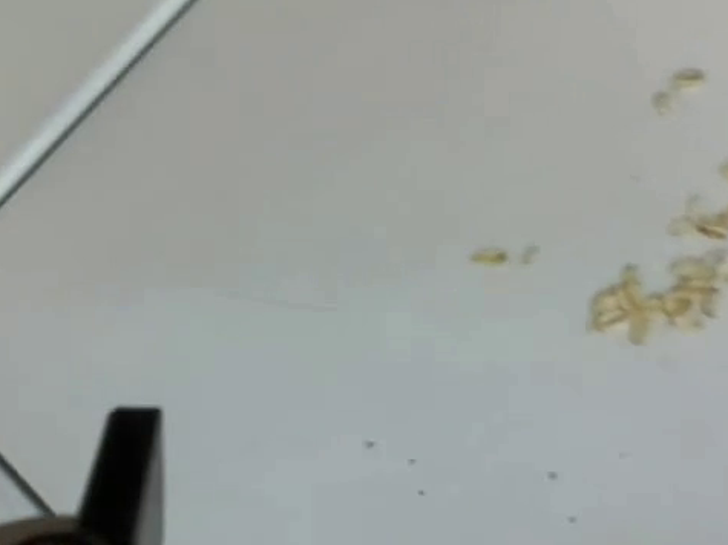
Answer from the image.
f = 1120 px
What is the depth value of point 630,472? Give it in cm.
Close to 35.0 centimeters.

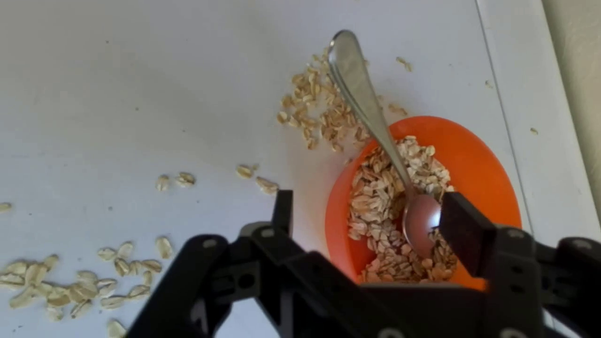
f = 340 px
What is the depth value of point 165,222? Give it in cm.
Close to 17.8 centimeters.

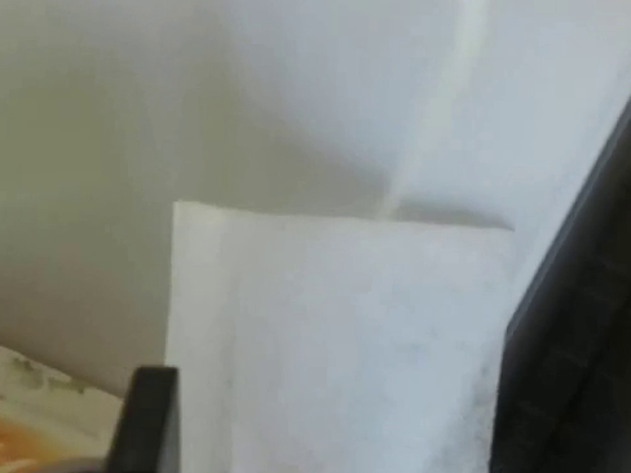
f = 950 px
What is the depth value of point 316,235? Give it in cm.
Close to 22.6 centimeters.

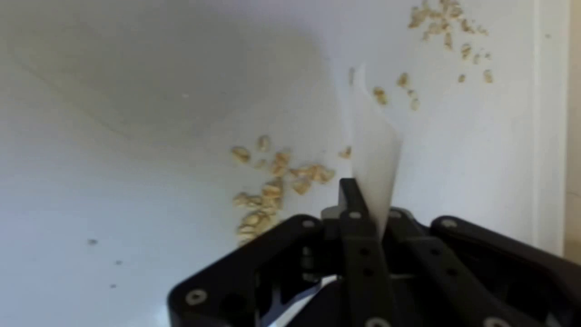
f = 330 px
What is the depth value of point 65,297? Give it in cm.
Close to 13.5 centimeters.

